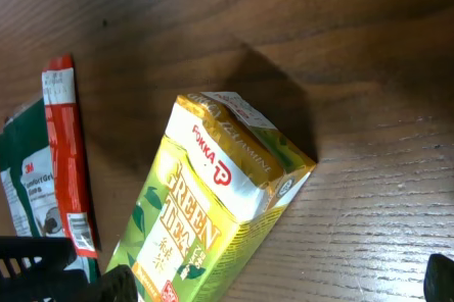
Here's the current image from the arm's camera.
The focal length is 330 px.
Prompt: how long is the red packet actually, not in the image
Use cm.
Response: 15

Prompt: Give me the range from the camera to the red packet. Use cm.
Response: 24

